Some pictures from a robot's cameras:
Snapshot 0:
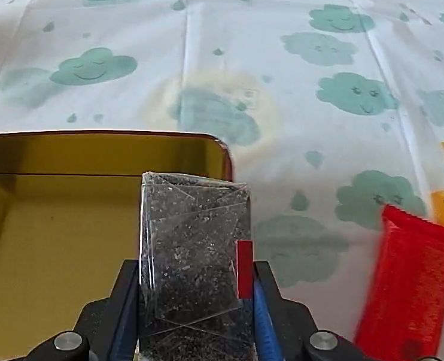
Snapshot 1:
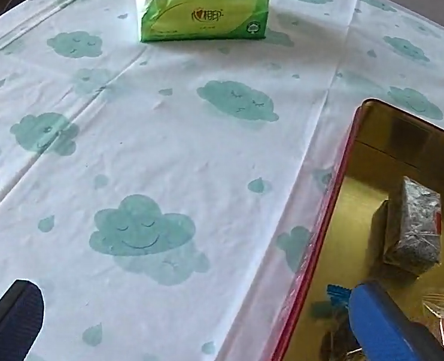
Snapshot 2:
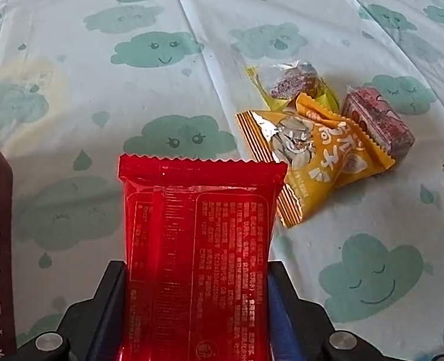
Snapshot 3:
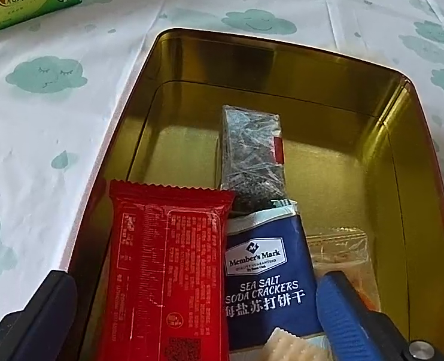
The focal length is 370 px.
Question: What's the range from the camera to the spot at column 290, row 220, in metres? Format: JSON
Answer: {"value_m": 0.177}

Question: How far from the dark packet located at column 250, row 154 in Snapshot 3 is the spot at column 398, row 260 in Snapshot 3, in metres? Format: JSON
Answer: {"value_m": 0.112}

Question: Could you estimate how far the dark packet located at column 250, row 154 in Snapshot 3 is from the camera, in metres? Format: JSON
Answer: {"value_m": 0.201}

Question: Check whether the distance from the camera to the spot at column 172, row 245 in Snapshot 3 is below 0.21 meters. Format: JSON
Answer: {"value": true}

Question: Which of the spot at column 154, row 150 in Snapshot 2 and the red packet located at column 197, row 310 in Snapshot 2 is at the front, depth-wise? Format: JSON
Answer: {"value": "red packet located at column 197, row 310 in Snapshot 2"}

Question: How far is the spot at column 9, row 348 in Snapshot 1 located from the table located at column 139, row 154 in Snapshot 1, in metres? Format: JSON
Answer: {"value_m": 0.201}

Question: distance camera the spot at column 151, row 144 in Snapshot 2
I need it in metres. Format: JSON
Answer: {"value_m": 0.217}

